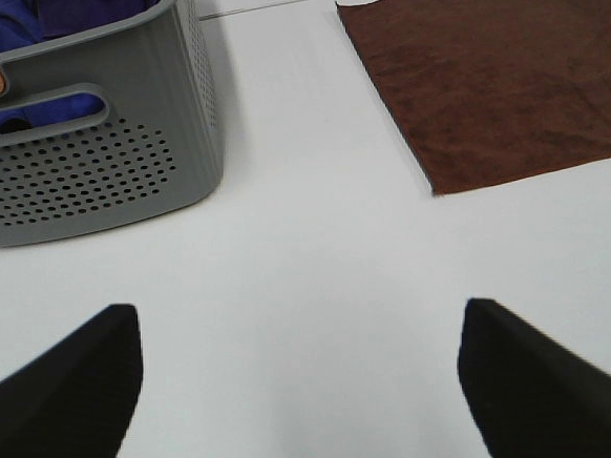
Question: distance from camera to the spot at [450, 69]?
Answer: It's 56.8 cm away.

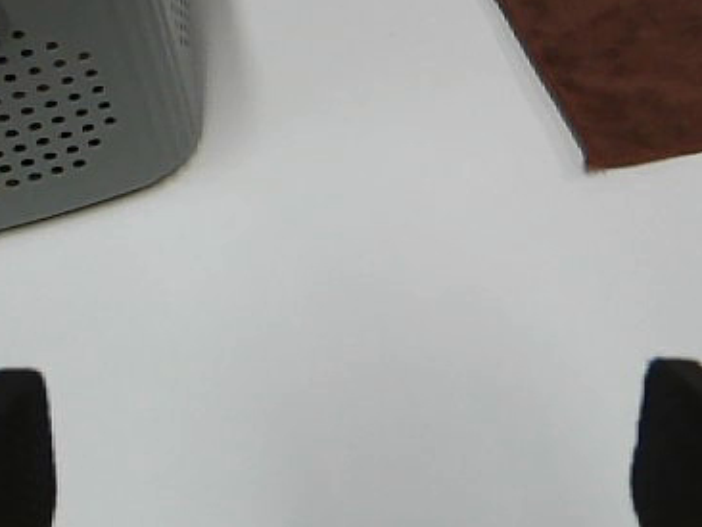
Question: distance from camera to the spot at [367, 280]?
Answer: It's 43.7 cm away.

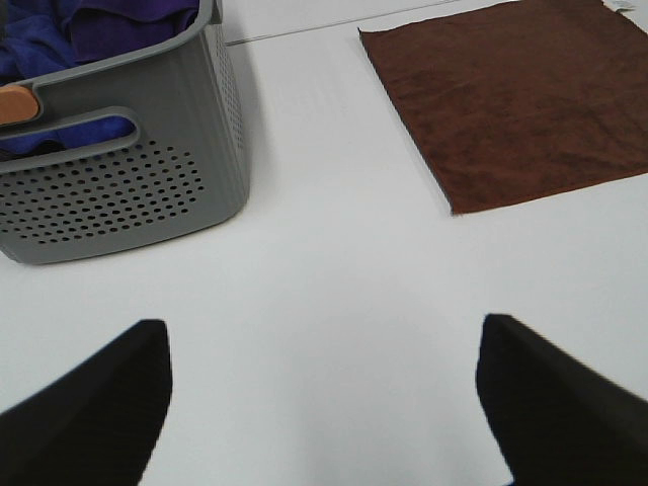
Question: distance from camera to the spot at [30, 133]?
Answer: It's 34.6 cm away.

